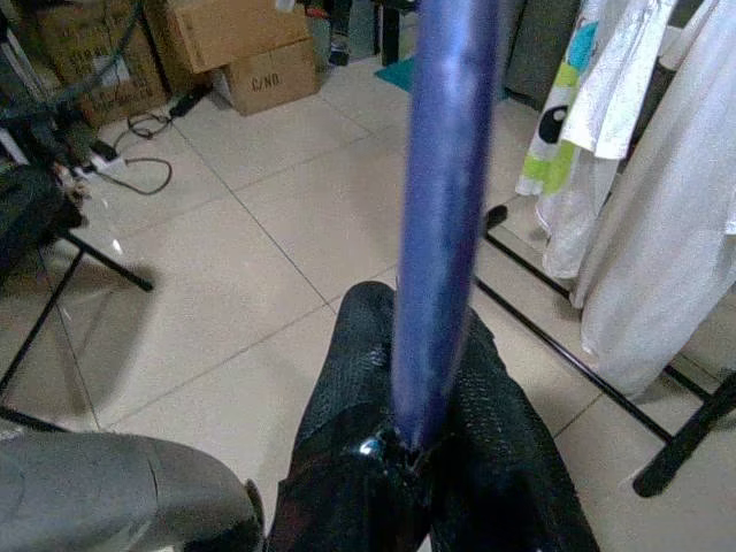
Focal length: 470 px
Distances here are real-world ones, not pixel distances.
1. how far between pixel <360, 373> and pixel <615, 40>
around 69.0 centimeters
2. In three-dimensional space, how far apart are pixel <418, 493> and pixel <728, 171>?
around 73.2 centimeters
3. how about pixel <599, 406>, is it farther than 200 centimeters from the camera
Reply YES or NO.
NO
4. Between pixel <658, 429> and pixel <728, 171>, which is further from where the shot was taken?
pixel <658, 429>
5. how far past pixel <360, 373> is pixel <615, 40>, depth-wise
around 52.5 centimeters
